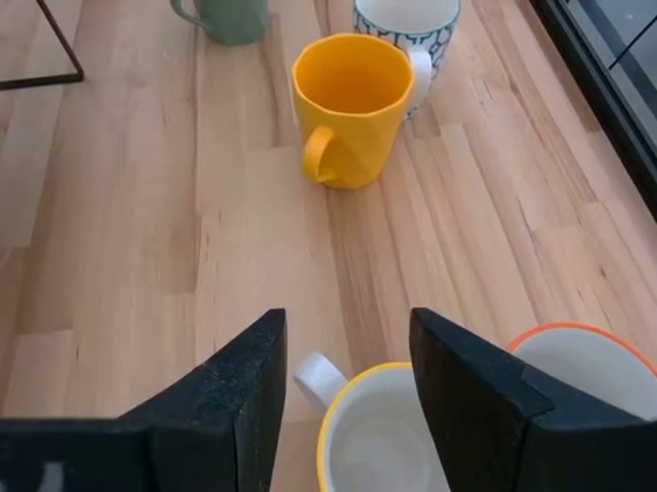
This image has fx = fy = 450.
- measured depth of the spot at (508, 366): 74 mm
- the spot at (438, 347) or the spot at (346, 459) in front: The spot at (438, 347)
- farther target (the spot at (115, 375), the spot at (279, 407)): The spot at (115, 375)
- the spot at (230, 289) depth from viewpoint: 348 mm
